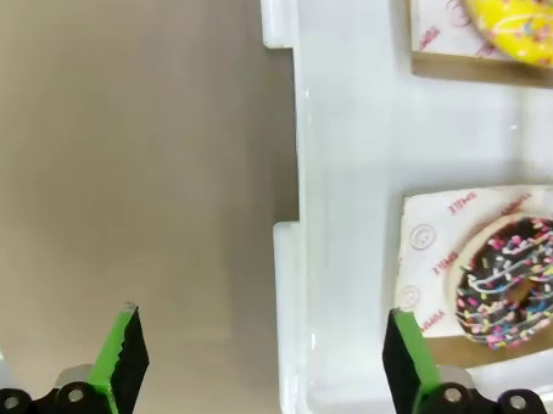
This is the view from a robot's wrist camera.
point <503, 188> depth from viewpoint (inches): 10.5
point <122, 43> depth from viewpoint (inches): 9.5
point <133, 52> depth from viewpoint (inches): 9.6
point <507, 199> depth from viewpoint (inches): 10.6
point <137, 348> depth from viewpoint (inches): 5.1
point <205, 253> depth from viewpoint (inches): 11.4
